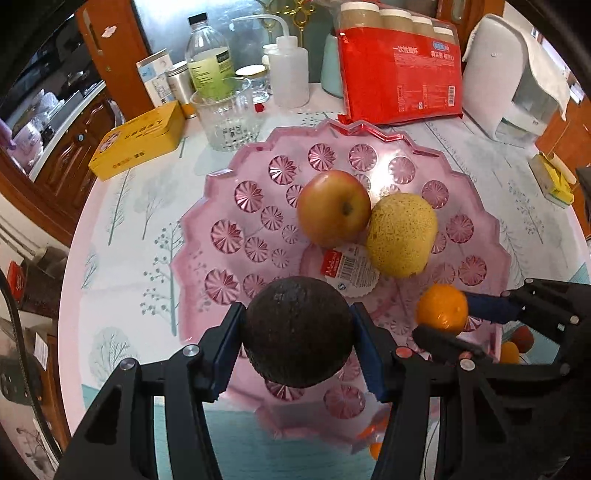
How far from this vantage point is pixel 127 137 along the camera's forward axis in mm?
269

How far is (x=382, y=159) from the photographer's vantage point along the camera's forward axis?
211mm

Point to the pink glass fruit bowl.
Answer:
[229,207]

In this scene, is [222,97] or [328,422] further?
[222,97]

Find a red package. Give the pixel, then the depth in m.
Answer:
(401,70), 0.216 m

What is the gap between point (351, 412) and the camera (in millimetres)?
116

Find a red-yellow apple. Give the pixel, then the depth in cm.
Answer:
[333,208], 17.1 cm

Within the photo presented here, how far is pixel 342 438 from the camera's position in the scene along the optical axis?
0.319 ft

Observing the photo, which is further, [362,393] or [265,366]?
[362,393]

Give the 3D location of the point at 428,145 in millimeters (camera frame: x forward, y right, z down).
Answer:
(286, 212, -166)

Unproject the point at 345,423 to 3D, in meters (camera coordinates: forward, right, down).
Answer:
(0.108, 0.032, 0.107)

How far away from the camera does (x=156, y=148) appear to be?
0.947 ft

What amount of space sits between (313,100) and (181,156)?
0.24m

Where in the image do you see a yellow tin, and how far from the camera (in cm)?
(139, 139), 26.4 cm

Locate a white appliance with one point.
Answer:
[506,78]

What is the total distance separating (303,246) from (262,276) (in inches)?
2.06

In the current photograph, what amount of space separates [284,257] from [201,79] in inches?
12.44

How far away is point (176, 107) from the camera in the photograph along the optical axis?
298 mm

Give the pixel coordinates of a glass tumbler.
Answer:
(225, 111)

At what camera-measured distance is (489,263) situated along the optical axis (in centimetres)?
14.5

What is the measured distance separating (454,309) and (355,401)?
89mm

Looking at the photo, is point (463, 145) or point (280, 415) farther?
point (463, 145)

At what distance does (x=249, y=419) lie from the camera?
158 millimetres
